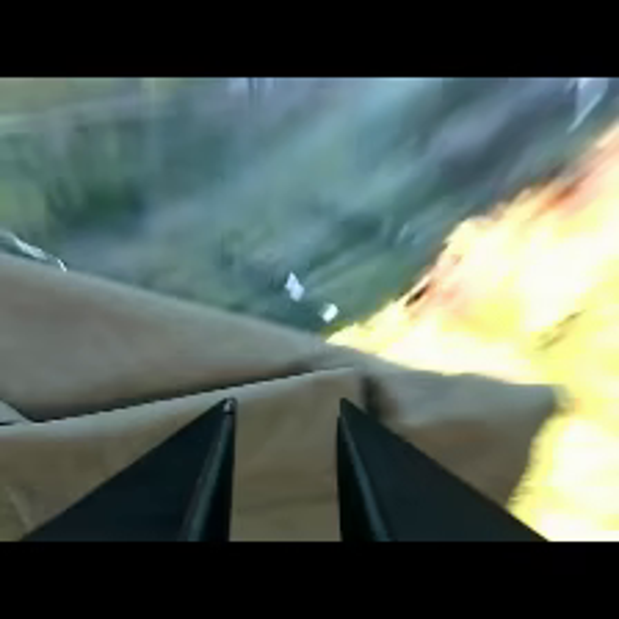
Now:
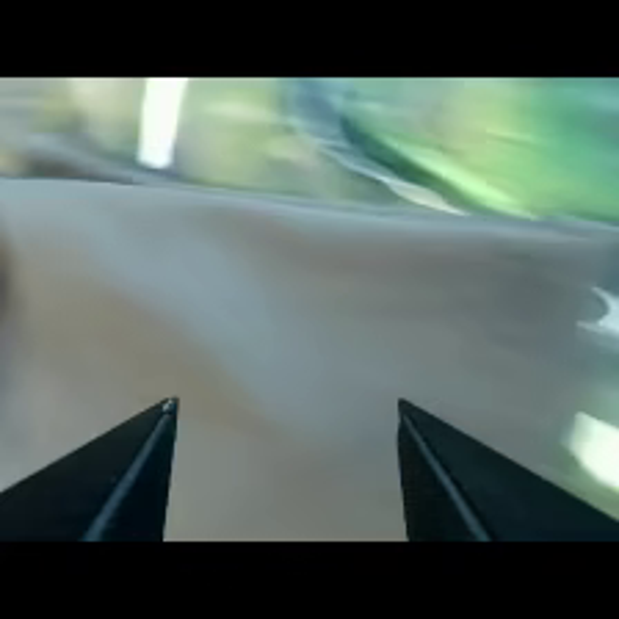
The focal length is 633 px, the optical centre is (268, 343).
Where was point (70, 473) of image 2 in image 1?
on the gripper
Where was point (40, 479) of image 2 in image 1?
on the gripper
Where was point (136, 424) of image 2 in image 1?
on the gripper
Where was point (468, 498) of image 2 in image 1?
on the gripper
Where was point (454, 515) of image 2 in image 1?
on the gripper
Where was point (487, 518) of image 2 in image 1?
on the gripper
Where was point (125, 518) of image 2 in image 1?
on the gripper
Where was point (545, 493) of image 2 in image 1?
on the gripper
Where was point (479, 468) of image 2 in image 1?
on the gripper
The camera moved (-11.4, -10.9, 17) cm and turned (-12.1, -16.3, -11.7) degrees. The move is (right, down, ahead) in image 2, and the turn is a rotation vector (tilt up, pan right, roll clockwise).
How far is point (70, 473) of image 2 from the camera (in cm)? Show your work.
Match in image 1: it moves with the camera, so can't triangulate
Depth by eye ≈ 11.9 cm
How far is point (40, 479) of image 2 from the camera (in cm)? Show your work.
Match in image 1: it moves with the camera, so can't triangulate
Depth by eye ≈ 11.6 cm
